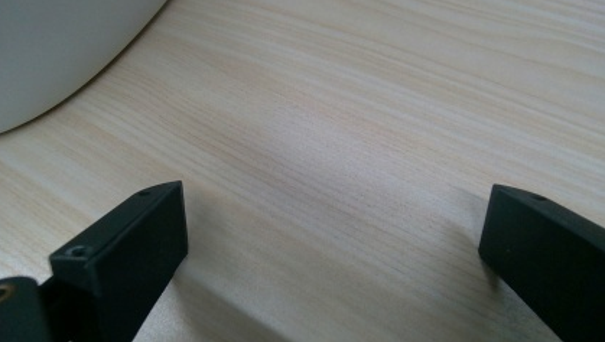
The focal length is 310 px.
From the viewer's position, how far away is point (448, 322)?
0.299 ft

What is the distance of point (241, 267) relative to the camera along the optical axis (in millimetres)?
98

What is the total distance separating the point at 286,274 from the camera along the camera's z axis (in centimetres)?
9.7

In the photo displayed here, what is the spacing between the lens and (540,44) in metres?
0.141

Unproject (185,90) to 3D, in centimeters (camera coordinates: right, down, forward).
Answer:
(-4.8, -3.3, 12.9)

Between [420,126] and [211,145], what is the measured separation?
0.080 metres

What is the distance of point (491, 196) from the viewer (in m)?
0.082

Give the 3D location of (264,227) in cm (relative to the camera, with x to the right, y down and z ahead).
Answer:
(-1.2, 1.9, 10.4)

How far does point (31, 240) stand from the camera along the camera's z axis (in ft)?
0.331

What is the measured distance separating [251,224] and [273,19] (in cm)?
10.0

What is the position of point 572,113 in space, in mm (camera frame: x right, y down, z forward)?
(107, -23, 124)

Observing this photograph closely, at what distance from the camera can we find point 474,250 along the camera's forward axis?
100 millimetres

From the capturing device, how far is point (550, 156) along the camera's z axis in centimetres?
11.6

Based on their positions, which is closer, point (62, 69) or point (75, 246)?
point (75, 246)

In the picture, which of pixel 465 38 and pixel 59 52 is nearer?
pixel 59 52

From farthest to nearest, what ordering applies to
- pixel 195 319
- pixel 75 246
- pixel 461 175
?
pixel 461 175 → pixel 195 319 → pixel 75 246

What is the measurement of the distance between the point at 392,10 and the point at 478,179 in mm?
92

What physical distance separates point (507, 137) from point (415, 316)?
0.077 m

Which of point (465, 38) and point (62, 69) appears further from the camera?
point (465, 38)

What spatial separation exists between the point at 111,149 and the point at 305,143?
7.3 centimetres

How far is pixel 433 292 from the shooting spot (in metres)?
0.095

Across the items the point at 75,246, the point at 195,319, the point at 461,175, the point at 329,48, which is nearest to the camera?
the point at 75,246

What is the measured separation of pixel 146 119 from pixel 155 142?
12mm
